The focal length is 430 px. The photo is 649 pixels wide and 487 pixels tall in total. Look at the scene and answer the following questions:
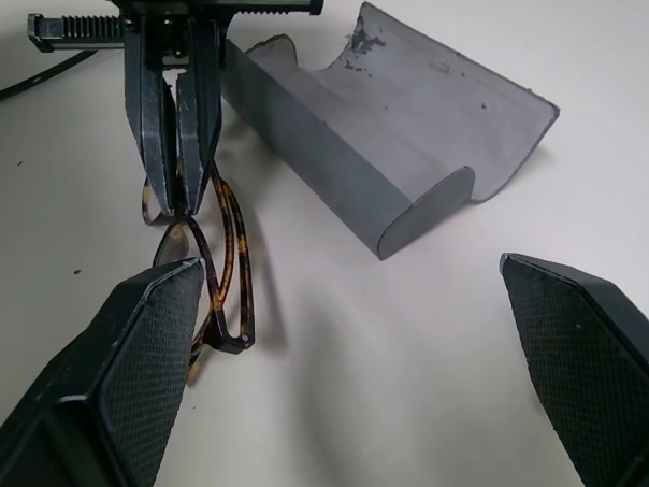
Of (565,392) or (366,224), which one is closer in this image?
(565,392)

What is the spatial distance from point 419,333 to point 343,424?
0.152 ft

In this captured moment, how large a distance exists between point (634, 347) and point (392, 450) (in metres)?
0.09

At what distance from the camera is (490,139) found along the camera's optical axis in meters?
0.23

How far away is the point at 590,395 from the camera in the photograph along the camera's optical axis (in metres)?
0.07

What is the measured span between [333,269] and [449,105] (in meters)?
0.13

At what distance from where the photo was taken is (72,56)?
27.7 cm

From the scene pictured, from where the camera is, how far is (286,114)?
0.20 m

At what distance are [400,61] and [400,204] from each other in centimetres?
13.1

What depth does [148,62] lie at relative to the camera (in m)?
0.16

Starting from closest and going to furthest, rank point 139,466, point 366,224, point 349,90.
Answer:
1. point 139,466
2. point 366,224
3. point 349,90

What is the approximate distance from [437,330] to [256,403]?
0.07m

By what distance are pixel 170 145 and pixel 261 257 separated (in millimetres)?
60

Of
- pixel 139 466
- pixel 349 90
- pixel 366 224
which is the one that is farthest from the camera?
pixel 349 90

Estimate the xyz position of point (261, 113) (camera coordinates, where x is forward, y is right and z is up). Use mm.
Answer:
(214, -32, 66)

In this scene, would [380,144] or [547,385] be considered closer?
[547,385]

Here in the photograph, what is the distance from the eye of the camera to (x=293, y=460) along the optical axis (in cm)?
13.4

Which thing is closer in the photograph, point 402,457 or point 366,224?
point 402,457

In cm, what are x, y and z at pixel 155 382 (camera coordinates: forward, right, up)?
(7.1, -2.9, -2.4)

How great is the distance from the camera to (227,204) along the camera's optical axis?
19.4 cm

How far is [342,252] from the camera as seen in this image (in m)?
0.19

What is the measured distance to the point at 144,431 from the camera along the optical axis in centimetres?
6.7

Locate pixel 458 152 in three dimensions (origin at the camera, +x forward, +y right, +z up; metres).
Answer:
(0.237, 0.074, 0.051)
